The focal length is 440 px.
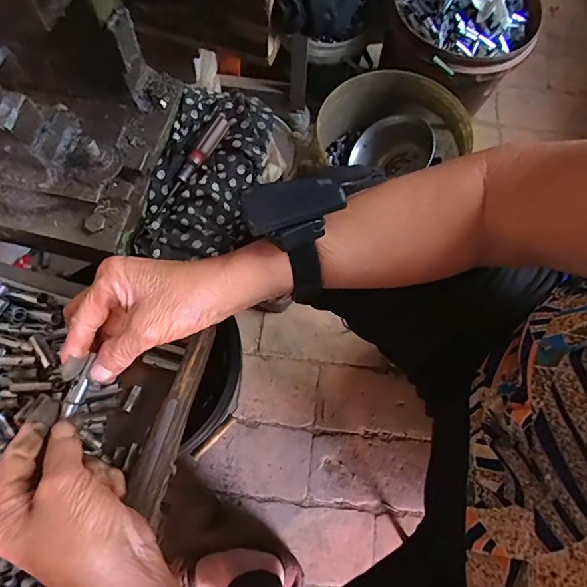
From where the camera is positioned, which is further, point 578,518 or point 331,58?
point 331,58

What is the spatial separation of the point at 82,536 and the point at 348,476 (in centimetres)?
57.8

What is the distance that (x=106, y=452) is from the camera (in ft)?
1.268

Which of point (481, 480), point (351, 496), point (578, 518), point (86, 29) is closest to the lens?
point (578, 518)

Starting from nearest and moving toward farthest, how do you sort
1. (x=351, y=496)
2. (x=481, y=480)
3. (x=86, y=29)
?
1. (x=481, y=480)
2. (x=86, y=29)
3. (x=351, y=496)

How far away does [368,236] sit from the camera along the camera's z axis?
0.319 meters

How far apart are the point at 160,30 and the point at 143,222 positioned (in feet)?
0.868

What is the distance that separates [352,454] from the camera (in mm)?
758

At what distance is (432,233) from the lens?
31.6cm

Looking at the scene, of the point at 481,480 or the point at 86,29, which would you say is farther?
the point at 86,29

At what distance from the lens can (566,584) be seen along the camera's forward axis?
0.795ft

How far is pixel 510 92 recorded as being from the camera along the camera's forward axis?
1.086m

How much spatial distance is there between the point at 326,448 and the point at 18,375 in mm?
515

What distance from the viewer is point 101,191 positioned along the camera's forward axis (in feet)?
1.379

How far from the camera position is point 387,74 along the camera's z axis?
72.1 cm

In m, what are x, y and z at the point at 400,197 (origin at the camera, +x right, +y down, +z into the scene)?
(0.079, -0.071, 0.323)

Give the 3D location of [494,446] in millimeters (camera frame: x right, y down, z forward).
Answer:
(142, 108, 309)

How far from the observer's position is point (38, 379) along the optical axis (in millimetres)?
394

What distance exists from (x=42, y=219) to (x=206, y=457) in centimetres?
48.8

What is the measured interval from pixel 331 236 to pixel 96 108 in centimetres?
30.4

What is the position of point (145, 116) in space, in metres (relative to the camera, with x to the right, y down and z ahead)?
(-0.159, -0.191, 0.470)

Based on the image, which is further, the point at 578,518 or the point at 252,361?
the point at 252,361

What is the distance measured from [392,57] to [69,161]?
24.51 inches
